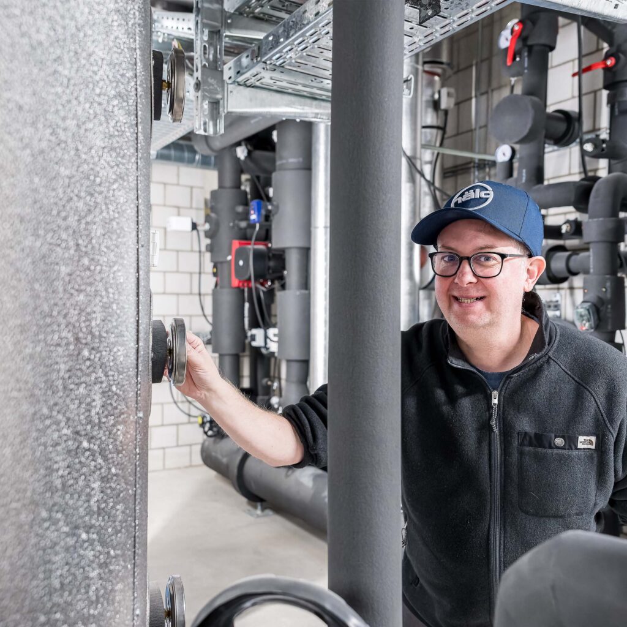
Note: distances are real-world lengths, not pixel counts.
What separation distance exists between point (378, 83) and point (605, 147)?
8.99 feet

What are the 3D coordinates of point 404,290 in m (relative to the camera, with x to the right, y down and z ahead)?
(0.46, -0.12, 3.22)

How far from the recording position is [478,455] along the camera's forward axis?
134cm

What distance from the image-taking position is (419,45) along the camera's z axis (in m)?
1.41

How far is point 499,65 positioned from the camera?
4.12 meters

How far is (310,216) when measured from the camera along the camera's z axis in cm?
382

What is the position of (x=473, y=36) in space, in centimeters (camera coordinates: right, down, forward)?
(109, -189, 432)

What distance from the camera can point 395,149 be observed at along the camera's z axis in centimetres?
57

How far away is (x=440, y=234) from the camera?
141cm

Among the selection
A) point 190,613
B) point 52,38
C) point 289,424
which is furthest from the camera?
point 190,613

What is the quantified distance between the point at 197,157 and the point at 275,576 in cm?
491

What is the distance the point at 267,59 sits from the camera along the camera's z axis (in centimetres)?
154

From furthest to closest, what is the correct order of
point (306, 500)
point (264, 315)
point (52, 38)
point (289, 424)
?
point (264, 315) > point (306, 500) > point (289, 424) > point (52, 38)

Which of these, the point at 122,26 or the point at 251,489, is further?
the point at 251,489

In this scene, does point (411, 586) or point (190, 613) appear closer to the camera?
point (411, 586)

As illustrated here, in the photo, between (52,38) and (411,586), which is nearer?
(52,38)

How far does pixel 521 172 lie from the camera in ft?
10.2

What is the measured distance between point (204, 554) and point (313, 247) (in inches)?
69.9

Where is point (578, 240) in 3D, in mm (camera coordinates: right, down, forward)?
(1475, -403, 3508)

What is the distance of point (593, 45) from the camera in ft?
11.5

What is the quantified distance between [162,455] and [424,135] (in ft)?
10.6

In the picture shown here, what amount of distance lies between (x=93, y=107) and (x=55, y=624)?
410mm

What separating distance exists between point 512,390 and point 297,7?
113cm
